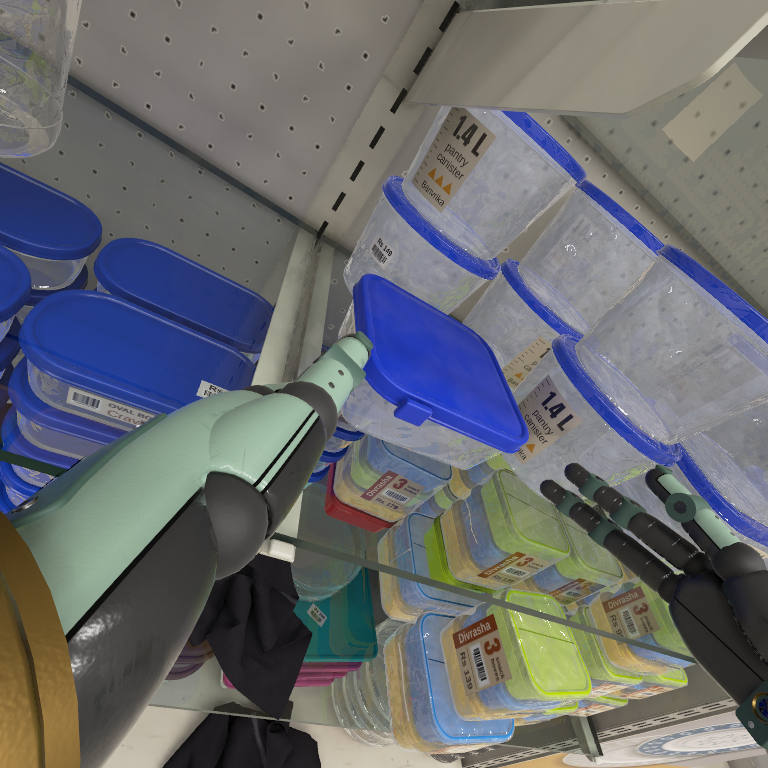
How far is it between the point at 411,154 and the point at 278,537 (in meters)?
0.426

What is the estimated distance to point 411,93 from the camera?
416 millimetres

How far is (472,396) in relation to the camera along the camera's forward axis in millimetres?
326

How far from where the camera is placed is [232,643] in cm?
46.4

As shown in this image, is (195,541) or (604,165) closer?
(195,541)

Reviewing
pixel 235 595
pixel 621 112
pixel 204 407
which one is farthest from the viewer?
pixel 235 595

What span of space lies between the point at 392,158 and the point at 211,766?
0.892m

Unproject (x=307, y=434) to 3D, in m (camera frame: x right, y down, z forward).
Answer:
(-0.017, 0.011, 0.095)

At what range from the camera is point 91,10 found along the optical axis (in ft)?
1.267

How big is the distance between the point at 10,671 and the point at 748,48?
0.181 meters

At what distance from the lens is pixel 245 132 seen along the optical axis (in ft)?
1.485

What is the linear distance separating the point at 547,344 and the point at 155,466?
455 mm

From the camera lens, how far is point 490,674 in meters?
0.462

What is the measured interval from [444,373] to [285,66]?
1.141 feet

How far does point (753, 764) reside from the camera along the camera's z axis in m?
1.632

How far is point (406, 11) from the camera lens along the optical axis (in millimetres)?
394

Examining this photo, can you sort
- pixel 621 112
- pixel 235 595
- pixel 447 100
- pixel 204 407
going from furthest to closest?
pixel 235 595, pixel 447 100, pixel 621 112, pixel 204 407

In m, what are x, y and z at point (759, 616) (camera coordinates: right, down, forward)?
(0.151, 0.094, 0.171)

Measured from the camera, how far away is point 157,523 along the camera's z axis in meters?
0.060

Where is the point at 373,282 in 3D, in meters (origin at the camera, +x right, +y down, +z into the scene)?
(-0.009, -0.086, 0.361)

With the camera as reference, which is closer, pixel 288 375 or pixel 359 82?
pixel 288 375

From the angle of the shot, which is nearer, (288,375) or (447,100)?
(447,100)

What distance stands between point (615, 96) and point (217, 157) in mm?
457
